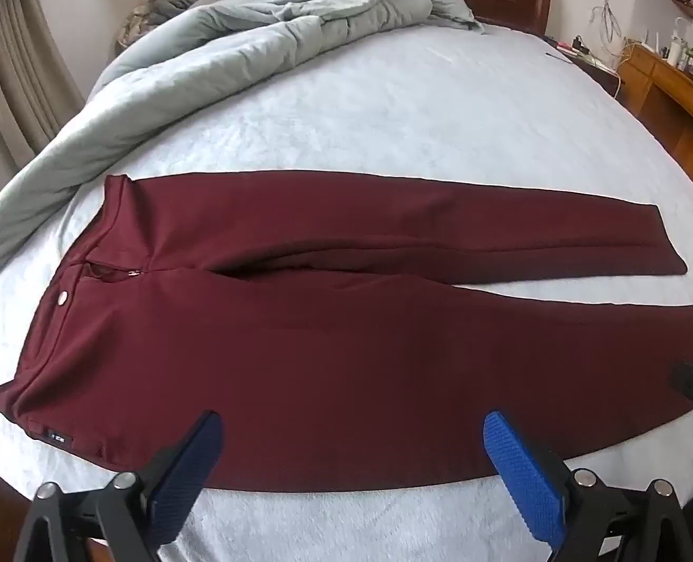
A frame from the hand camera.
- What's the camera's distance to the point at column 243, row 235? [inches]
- about 13.3 inches
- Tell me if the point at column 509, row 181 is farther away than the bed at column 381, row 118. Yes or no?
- no
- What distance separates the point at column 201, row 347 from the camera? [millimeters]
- about 257 millimeters
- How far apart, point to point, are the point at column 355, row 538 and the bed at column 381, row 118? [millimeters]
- about 595 millimeters
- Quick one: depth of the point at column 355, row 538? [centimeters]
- about 18.6 centimeters
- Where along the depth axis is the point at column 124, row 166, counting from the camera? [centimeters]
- about 49.0 centimeters
